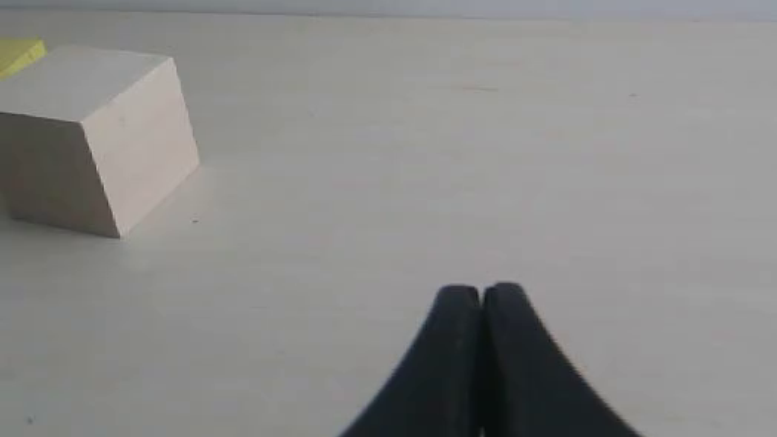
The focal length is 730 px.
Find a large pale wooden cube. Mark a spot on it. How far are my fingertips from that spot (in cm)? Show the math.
Where the fingertips would meet: pixel (482, 339), depth ≈ 12.0 cm
Large pale wooden cube: pixel (97, 141), depth ≈ 39.2 cm
Forward = object depth − fingertip depth = 39.2 − 12.0 = 27.2 cm
Right of the fingertips ≈ -20.1 cm
Down from the fingertips ≈ -3.0 cm
Straight-line distance = √(forward² + right² + down²) = √(27.2² + (-20.1)² + (-3.0)²) = 34.0 cm
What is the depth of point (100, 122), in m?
0.393
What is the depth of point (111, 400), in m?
0.328
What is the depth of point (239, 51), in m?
0.634
